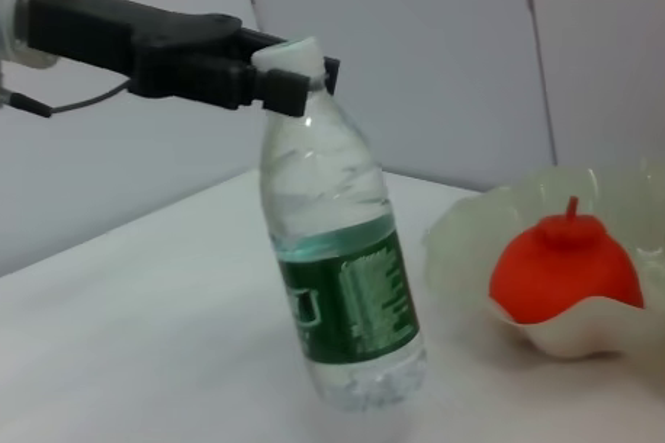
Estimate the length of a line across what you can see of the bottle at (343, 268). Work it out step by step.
True size ≈ 18.9 cm
Opposite edges: (281, 44), (383, 408)
Apparent size = √((383 − 281)² + (408 − 44)²) = 378 px
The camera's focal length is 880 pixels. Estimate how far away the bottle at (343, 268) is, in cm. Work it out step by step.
Distance from the camera = focal length × true size / apparent size = 880 × 18.9 / 378 = 44.0 cm
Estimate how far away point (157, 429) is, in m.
0.57
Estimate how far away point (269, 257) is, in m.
0.79
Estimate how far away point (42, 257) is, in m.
0.97
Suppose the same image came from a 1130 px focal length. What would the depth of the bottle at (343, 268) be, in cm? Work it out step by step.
Distance from the camera = focal length × true size / apparent size = 1130 × 18.9 / 378 = 56.5 cm
